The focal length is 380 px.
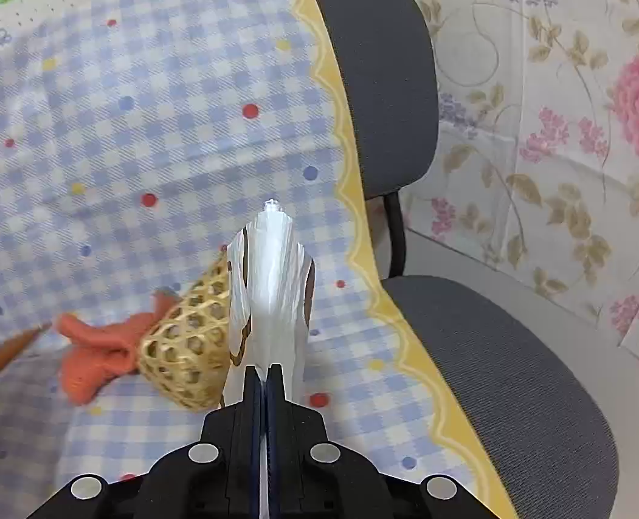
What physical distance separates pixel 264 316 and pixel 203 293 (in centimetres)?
15.7

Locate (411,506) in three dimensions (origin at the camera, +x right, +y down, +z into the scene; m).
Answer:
(0.023, 0.053, 0.068)

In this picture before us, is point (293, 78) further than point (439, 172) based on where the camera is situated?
No

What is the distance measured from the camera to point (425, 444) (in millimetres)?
225

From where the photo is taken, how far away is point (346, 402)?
265mm

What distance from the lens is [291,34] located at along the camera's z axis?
32.5 centimetres

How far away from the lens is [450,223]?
1.758 feet

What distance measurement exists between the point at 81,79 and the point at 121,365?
0.885 ft

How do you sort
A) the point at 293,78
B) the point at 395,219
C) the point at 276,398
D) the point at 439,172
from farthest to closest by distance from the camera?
the point at 439,172
the point at 395,219
the point at 293,78
the point at 276,398

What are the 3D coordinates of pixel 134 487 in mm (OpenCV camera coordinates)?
(-39, 50, 64)

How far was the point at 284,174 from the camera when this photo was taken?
0.362 meters

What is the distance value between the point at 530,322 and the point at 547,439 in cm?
29.4

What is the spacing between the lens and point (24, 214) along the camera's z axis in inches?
11.19

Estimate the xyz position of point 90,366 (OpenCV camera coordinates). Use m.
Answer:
(-0.179, 0.083, 0.247)

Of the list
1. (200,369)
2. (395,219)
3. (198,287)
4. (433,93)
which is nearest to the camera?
(200,369)

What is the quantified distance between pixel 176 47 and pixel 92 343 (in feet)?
0.927

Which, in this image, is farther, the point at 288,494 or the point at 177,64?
the point at 177,64

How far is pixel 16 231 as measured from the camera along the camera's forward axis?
281mm

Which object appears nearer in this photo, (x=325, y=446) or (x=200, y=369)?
(x=325, y=446)

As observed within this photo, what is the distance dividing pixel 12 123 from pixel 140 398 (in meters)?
0.295

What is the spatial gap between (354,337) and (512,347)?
0.472ft

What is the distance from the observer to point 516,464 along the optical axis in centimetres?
20.0

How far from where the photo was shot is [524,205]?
425 millimetres
